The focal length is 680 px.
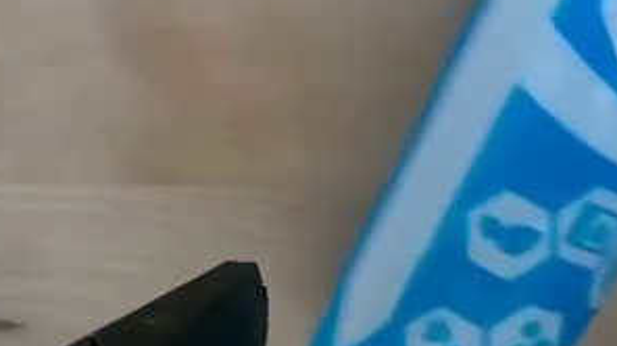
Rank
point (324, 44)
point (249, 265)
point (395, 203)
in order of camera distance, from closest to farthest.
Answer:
point (249, 265)
point (395, 203)
point (324, 44)

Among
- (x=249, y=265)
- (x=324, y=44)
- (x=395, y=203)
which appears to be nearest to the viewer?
(x=249, y=265)

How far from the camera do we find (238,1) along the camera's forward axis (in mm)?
153

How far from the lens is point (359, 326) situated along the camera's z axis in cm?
12.6

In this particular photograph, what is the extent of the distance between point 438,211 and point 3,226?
0.350 feet

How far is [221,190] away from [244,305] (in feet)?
0.234

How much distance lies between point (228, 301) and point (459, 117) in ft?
0.169

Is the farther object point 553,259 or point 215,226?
point 215,226

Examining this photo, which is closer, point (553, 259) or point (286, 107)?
point (553, 259)

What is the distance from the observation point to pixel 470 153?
0.371 ft

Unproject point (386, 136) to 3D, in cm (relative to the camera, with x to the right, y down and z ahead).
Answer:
(1.9, -0.9, 15.7)

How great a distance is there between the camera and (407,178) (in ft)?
0.403

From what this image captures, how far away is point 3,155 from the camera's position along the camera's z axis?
6.51 inches

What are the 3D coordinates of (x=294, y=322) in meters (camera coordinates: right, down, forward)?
(-0.003, 0.037, 0.170)

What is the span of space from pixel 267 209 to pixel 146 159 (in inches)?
1.17

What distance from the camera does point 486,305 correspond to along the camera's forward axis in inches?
4.57

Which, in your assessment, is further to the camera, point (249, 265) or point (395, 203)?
point (395, 203)

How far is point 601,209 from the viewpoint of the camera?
110 millimetres

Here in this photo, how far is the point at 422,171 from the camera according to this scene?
12.0cm

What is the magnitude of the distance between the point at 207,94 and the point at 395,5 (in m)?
0.047

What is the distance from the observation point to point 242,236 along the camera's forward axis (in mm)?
166

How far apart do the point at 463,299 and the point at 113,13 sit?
0.098 metres

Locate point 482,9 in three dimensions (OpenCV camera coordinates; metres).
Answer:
(0.031, -0.029, 0.116)
